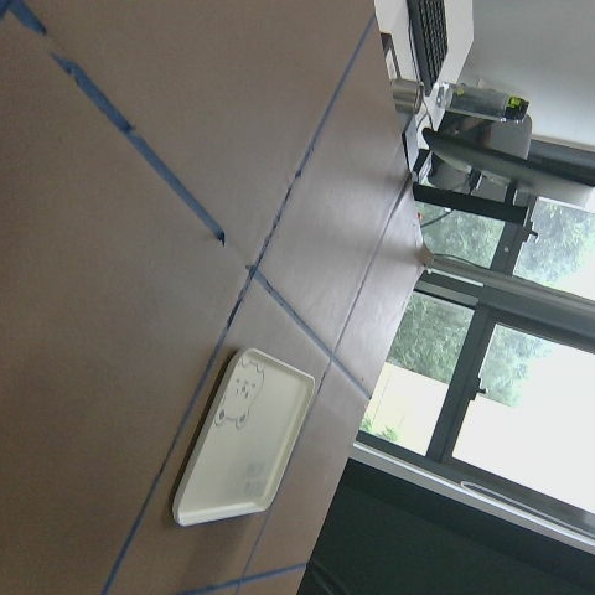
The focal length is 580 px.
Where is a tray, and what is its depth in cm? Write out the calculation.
Location: (238, 461)
Edges: (215, 520), (278, 361)
Span in pixels = √((278 − 215)² + (520 − 361)²) = 171 px
Physical span ≈ 23.0 cm
Distance = focal length × physical span ÷ span in pixels = 580 × 23.0 ÷ 171 = 78.0 cm
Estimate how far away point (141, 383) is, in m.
0.557
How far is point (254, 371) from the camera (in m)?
0.773
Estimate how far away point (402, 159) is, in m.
1.109
